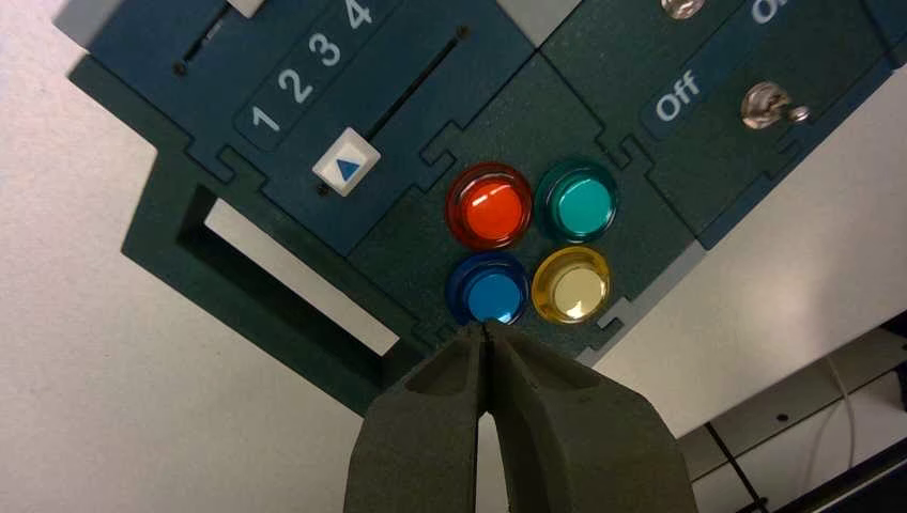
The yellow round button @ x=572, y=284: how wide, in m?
About 0.031 metres
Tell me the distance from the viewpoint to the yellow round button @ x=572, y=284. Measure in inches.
About 7.0 inches
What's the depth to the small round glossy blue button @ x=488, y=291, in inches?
About 6.8 inches
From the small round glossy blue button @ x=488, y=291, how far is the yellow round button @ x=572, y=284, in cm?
About 3.3 centimetres
